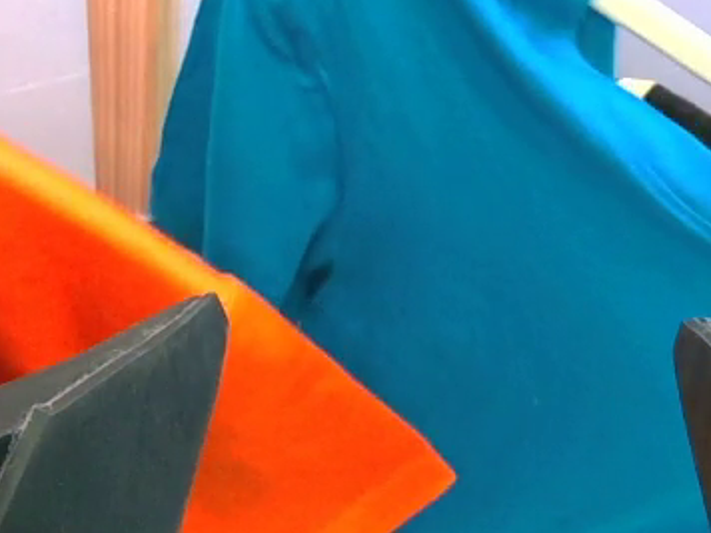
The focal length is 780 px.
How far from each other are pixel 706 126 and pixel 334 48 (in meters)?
0.379

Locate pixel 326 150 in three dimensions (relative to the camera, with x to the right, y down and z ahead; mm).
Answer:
(-10, -43, 289)

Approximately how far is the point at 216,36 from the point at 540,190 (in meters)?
0.131

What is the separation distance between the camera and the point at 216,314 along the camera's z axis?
15.4 cm

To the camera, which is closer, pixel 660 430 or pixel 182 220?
pixel 660 430

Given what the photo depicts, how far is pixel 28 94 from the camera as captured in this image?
1.947 feet

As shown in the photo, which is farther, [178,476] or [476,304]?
[476,304]

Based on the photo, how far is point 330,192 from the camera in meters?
0.298

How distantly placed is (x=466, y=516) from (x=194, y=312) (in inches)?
9.48

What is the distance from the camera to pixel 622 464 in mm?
291

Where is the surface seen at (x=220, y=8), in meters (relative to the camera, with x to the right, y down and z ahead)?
(-0.048, -0.092, 0.280)

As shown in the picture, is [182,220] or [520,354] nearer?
[520,354]

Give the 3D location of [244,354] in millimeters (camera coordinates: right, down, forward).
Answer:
(-32, 26, 240)

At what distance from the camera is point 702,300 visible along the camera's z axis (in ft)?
0.794

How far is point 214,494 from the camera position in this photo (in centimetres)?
27.8

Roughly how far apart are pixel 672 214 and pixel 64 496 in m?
0.190

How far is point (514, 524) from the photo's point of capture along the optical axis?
0.334m

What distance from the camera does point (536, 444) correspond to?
0.306 metres

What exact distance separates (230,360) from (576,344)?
0.122m

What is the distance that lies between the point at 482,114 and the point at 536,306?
0.073 meters

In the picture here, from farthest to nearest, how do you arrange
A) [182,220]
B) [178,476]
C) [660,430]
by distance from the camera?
[182,220] > [660,430] > [178,476]

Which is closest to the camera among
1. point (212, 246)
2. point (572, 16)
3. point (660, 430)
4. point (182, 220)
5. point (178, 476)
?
point (178, 476)

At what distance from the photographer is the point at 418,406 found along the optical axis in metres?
0.326
